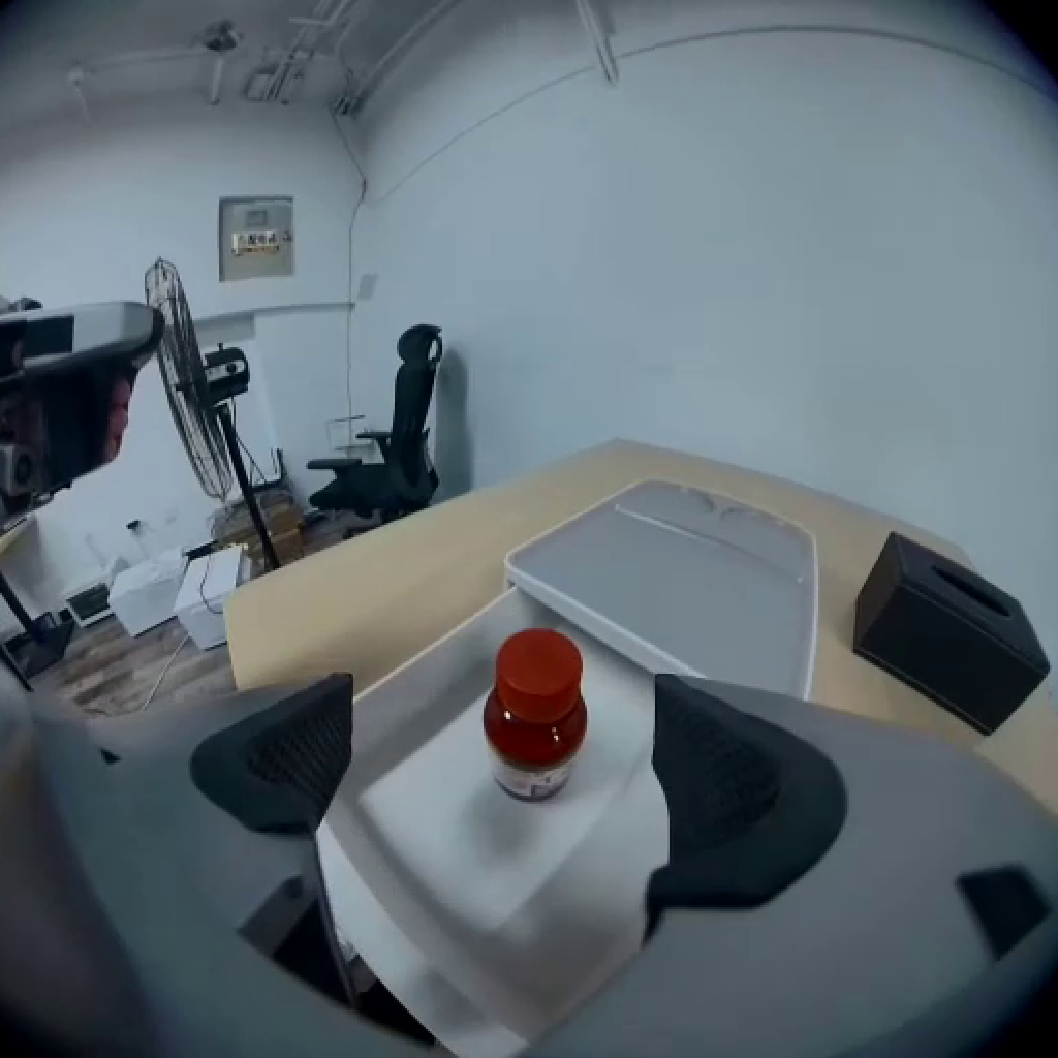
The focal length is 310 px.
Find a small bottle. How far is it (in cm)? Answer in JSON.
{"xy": [536, 718], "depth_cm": 9.7}
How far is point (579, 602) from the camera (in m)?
0.171
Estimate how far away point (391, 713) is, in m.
0.150
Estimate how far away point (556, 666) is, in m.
0.100
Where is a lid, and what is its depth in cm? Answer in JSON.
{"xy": [540, 666], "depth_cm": 10.0}
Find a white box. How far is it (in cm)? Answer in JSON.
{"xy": [228, 571], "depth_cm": 109.5}
